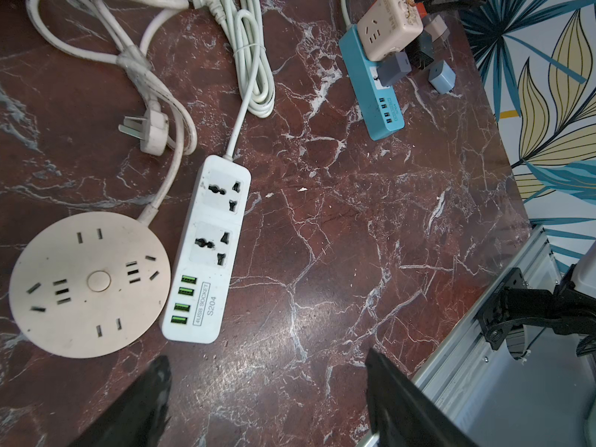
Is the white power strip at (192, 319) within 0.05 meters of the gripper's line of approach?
No
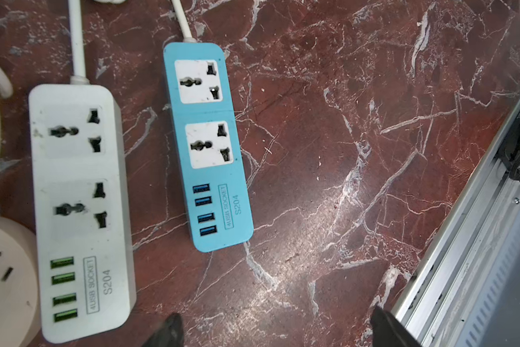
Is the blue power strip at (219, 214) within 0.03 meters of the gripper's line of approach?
No
